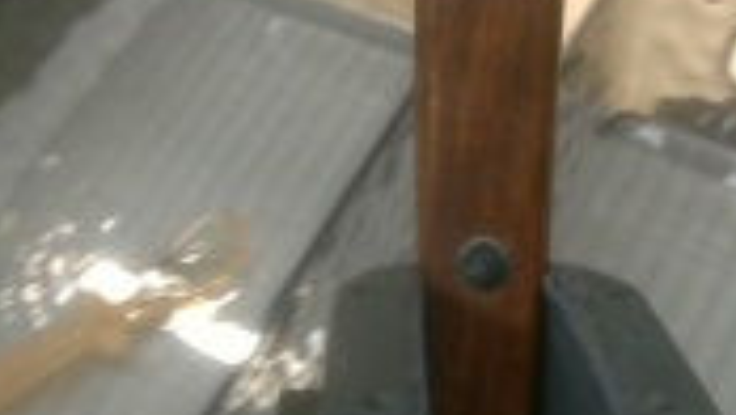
How far is the riveted handle at (488,23) located from point (251,268)? Answer in a sentence.
That's roughly 9.5 inches.
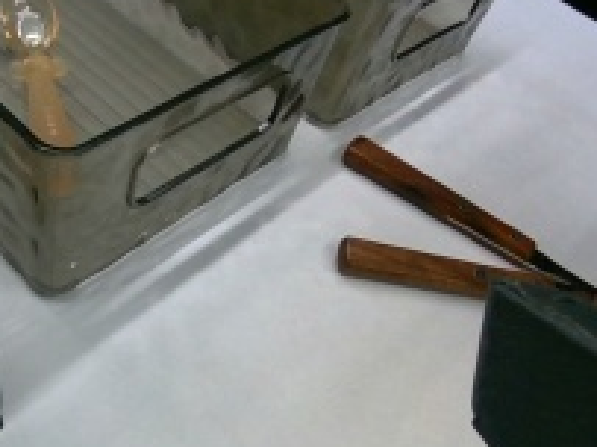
How far is the fork at (430,269) located from point (283,260)? Answer in a sentence.
That's roughly 2.5 inches.
